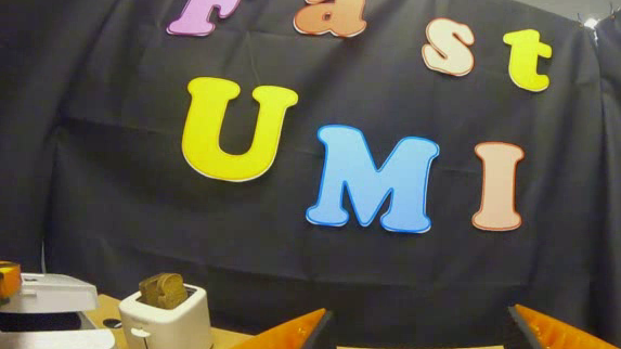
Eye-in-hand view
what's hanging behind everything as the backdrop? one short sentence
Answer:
A wrinkled black cloth with colorful letters on it.
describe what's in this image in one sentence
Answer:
A wrist or gripper camera view with two orange jaw tips at the bottom, a white toaster holding brown bread at the lower left, and a black cloth backdrop with colorful letters including U, M and I.
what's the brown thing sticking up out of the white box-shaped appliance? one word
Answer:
Bread
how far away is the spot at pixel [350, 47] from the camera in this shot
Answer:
It's roughly 1005 millimetres from the lens.
